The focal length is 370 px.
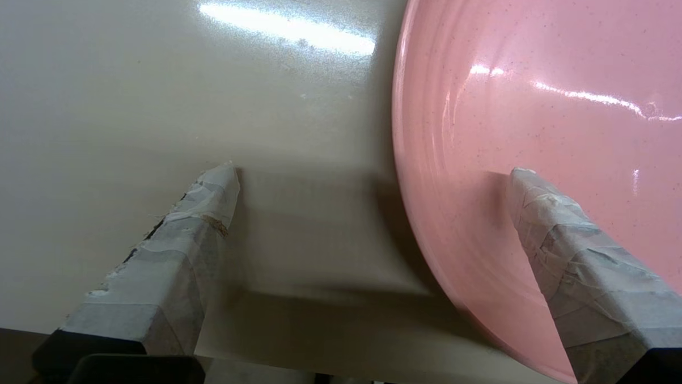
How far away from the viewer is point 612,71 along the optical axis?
0.103 metres

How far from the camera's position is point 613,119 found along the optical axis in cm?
10.5

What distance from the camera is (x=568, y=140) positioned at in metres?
0.105

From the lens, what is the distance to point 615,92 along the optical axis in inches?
4.09

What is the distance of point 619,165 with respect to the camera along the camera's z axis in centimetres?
10.6

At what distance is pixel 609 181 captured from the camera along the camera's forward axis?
0.105 metres

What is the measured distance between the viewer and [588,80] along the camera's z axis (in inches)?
4.06

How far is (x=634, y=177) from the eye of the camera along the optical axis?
10.6 centimetres

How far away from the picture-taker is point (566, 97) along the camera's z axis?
4.06 inches

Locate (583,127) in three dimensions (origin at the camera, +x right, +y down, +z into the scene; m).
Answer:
(0.070, -0.019, 0.105)
